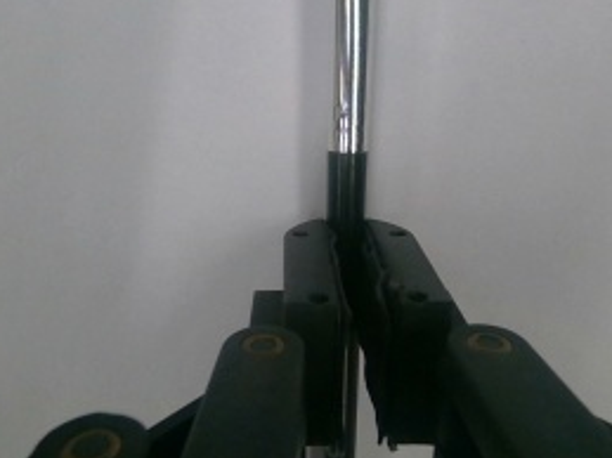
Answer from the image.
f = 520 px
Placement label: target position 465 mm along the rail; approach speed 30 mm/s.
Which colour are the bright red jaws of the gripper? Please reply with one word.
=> Black
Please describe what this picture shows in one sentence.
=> The picture shows a dark two-jawed gripper holding a slender rod with a shiny silver section and a black section against a plain, pale grey background.
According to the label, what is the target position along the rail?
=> 465 mm
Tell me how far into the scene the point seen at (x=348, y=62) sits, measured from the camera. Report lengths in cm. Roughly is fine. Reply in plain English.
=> The depth is 10 centimetres.
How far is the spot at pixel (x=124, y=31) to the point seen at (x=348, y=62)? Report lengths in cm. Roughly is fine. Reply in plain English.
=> Roughly 4 centimetres.
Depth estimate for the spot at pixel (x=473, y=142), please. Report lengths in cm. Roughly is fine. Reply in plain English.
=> It's 11 centimetres away.
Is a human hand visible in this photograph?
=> No, there is no human hand visible in the photograph.
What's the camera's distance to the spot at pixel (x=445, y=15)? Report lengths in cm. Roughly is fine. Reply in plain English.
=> 10 centimetres, roughly.
